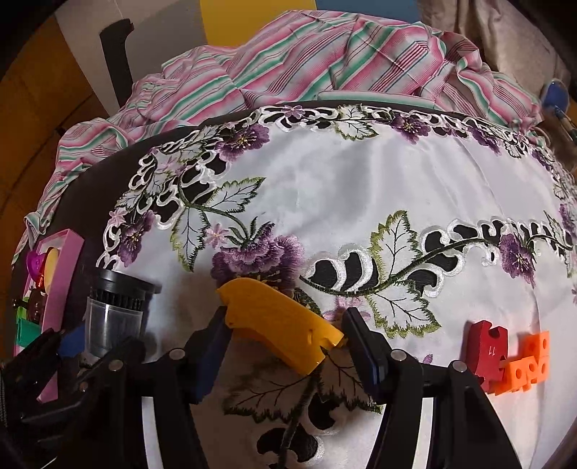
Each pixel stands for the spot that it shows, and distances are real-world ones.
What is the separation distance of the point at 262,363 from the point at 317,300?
1.95 inches

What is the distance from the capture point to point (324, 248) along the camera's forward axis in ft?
0.477

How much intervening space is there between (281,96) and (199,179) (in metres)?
0.325

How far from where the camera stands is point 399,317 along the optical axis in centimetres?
11.8

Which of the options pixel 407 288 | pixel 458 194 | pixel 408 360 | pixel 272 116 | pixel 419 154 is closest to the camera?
pixel 408 360

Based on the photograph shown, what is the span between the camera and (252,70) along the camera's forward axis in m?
0.365

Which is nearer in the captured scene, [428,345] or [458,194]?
[428,345]

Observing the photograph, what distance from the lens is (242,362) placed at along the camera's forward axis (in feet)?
0.386

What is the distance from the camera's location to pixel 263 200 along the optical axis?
0.556 ft

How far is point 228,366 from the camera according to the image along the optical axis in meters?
0.117

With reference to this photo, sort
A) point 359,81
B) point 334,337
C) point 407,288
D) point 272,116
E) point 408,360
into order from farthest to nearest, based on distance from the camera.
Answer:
1. point 359,81
2. point 272,116
3. point 407,288
4. point 334,337
5. point 408,360

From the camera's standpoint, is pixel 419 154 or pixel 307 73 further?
pixel 307 73

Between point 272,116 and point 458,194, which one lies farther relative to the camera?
point 272,116

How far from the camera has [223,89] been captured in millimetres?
367

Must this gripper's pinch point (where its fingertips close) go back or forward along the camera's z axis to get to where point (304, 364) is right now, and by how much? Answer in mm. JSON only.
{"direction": "back", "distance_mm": 37}

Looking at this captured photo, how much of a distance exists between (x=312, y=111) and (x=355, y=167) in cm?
10.8

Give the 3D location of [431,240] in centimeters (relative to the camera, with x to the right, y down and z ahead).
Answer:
(10.6, -0.9, 13.7)

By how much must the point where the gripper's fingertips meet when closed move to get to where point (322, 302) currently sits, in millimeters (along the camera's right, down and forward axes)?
(20, -7, 0)

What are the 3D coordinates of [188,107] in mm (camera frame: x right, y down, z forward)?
(-213, -316, 371)

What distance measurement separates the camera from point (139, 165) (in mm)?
237

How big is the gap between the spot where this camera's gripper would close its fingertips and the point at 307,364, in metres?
0.040

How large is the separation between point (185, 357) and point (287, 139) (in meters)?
0.204

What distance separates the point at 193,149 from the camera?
0.726 feet

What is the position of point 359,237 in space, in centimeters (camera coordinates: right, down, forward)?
(5.0, -1.1, 14.6)

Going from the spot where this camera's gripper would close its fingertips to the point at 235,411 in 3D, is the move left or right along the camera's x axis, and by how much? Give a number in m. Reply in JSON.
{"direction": "left", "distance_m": 0.031}

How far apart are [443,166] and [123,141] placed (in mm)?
552

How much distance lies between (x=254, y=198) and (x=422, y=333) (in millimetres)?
155
